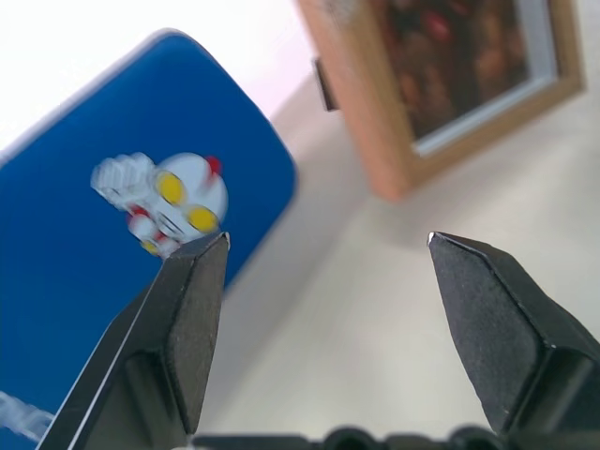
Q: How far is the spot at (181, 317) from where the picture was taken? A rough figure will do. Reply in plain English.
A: The depth of the spot at (181, 317) is 7 cm.
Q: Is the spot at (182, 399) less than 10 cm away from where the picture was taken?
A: Yes
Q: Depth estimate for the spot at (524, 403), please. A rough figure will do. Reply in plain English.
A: In camera coordinates, the spot at (524, 403) has a depth of 6 cm.
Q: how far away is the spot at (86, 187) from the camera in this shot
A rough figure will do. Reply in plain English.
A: Looking through the camera, the spot at (86, 187) is about 23 cm away.
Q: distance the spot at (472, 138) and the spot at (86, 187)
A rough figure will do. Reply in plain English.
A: The actual distance between the spot at (472, 138) and the spot at (86, 187) is close to 23 cm.
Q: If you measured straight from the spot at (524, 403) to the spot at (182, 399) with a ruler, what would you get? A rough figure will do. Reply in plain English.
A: The distance separating the spot at (524, 403) and the spot at (182, 399) is roughly 6 cm.
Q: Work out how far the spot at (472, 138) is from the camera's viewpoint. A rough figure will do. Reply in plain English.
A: From the lens, the spot at (472, 138) is about 20 cm away.
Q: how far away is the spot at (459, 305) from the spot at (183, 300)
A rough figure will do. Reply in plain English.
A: Measured in 3D, the distance from the spot at (183, 300) to the spot at (459, 305) is 6 cm.
